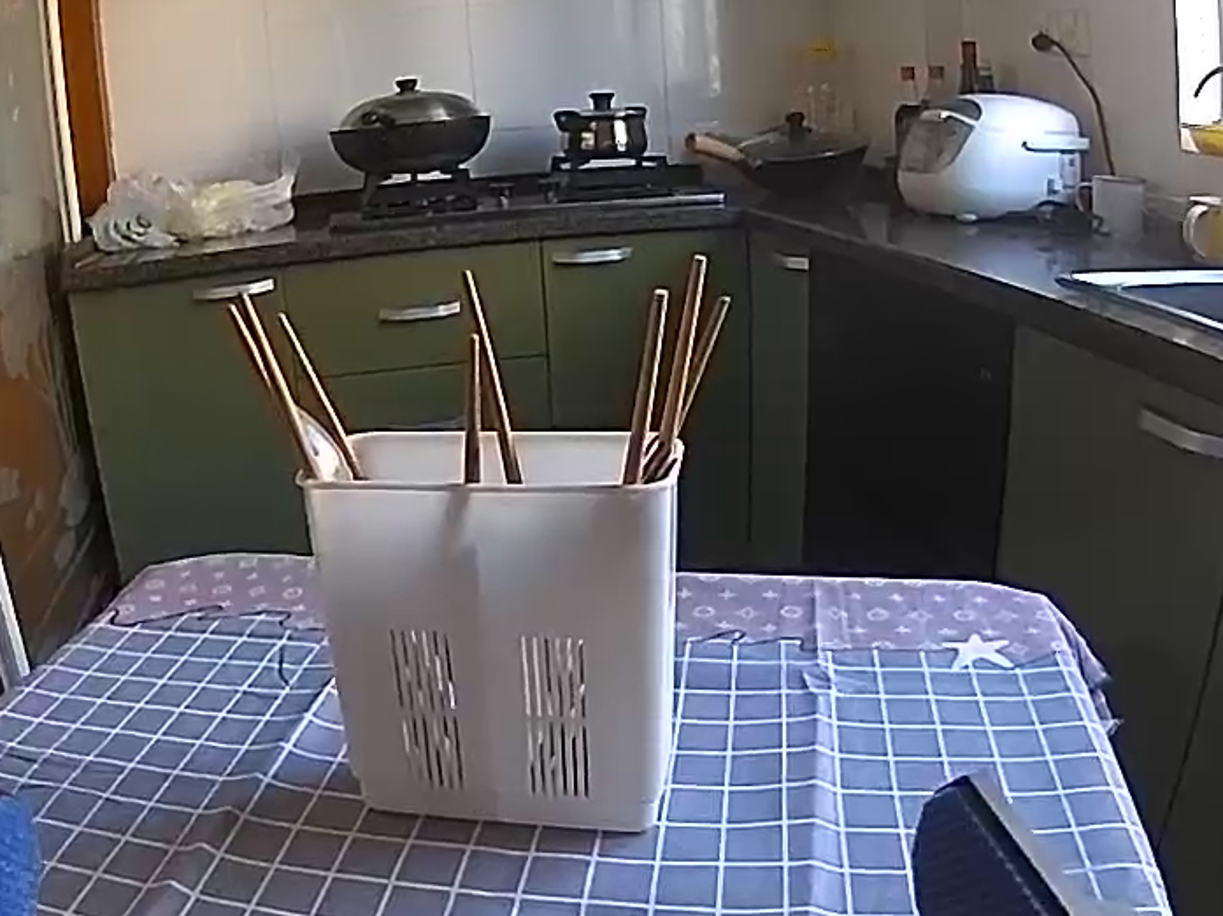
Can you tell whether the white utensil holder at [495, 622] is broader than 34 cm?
No.
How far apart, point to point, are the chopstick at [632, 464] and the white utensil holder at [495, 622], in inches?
They're about 3.1 in apart.
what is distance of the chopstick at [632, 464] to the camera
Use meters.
Looks like 0.398 m.
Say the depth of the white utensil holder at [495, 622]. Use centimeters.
That's 41.1 cm.
